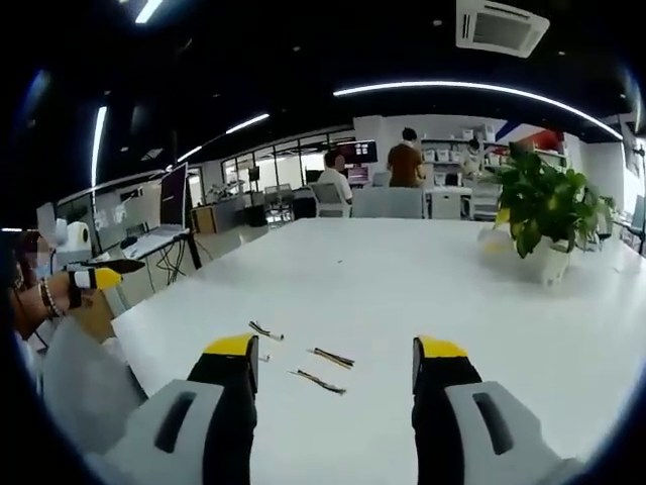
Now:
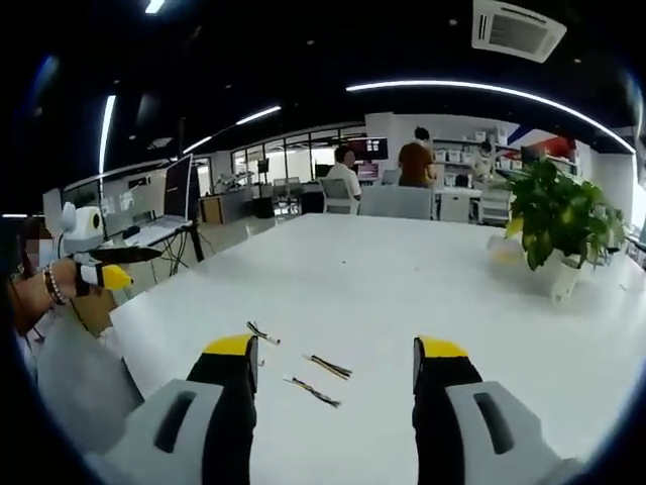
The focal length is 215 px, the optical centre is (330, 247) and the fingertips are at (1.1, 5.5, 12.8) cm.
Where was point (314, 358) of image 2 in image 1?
[316, 350]
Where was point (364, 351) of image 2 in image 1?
[363, 345]
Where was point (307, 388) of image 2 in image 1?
[312, 379]
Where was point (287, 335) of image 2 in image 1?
[288, 331]
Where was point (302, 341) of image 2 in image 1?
[304, 335]
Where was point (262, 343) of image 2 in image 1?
[265, 340]
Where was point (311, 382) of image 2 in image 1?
[315, 373]
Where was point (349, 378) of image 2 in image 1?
[352, 367]
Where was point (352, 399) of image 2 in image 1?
[356, 387]
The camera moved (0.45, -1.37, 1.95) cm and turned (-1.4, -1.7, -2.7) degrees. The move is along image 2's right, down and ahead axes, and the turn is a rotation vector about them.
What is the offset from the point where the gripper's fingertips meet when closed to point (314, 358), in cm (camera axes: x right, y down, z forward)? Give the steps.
In image 1: (316, 350)
Lens distortion: too large to triangulate
Depth by eye ~ 29.7 cm
Right of the camera ~ -2.6 cm
Down from the camera ~ 17.0 cm
Offset = (right, down, depth) - fingertips = (-2.6, 17.0, 29.7) - (1.1, 5.5, 12.8) = (-3.7, 11.5, 16.9) cm
Would the fingertips close on that exact spot? no
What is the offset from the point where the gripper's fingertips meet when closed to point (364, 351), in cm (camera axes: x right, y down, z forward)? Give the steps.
In image 1: (363, 345)
Lens distortion: too large to triangulate
Depth by eye ~ 30.5 cm
Right of the camera ~ 5.3 cm
Down from the camera ~ 16.2 cm
Offset = (right, down, depth) - fingertips = (5.3, 16.2, 30.5) - (1.1, 5.5, 12.8) = (4.2, 10.7, 17.7) cm
Would the fingertips close on that exact spot? no
